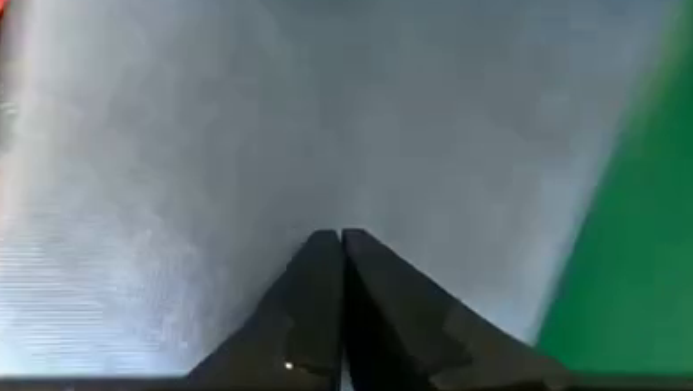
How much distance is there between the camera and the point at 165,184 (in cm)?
10.6

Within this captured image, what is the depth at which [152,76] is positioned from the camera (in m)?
0.108

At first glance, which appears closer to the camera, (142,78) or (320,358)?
(320,358)

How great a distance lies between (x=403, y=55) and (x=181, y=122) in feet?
0.176

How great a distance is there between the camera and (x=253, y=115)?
116 mm

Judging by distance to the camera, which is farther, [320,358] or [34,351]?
[34,351]

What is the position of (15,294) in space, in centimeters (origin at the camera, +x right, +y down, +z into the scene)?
(-5.9, 1.8, 9.6)

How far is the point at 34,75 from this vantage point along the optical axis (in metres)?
0.099

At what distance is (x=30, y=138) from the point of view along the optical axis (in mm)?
98

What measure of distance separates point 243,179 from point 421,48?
5.3 cm

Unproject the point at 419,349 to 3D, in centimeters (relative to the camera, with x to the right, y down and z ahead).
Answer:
(0.8, 1.7, 6.5)

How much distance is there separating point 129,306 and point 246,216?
28 millimetres

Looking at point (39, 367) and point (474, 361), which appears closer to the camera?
point (474, 361)

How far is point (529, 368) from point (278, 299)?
0.030 m

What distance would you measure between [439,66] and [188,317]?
3.10 inches

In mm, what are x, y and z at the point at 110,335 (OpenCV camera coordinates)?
(-43, 25, 100)

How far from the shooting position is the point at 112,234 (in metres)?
0.102

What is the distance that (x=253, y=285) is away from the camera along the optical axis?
11.0 cm

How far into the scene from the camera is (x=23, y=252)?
97mm

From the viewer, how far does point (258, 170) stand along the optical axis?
0.115 meters

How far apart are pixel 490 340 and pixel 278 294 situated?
2.6 centimetres
